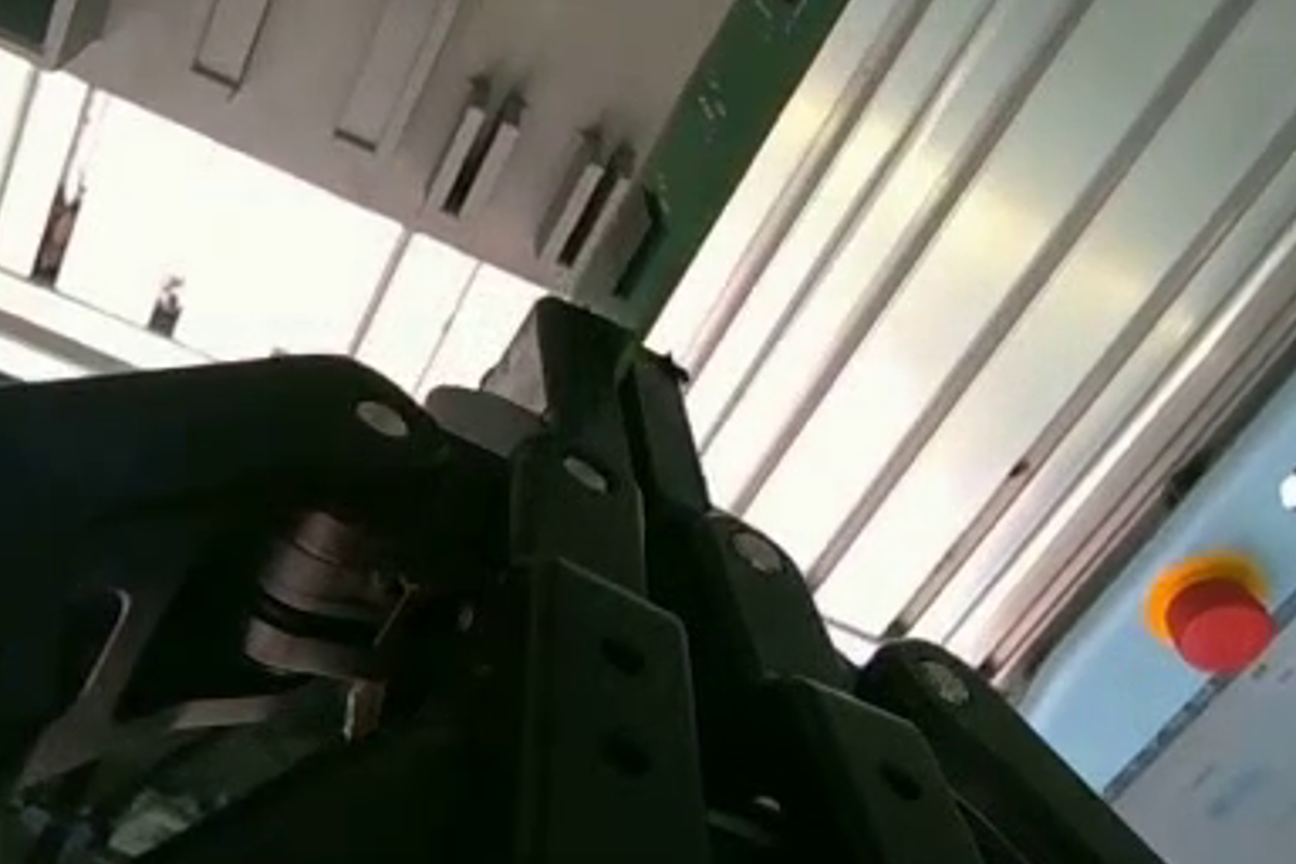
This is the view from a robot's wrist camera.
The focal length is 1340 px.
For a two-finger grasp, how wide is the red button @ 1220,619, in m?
About 0.030 m
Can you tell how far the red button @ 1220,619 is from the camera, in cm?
About 41.0 cm
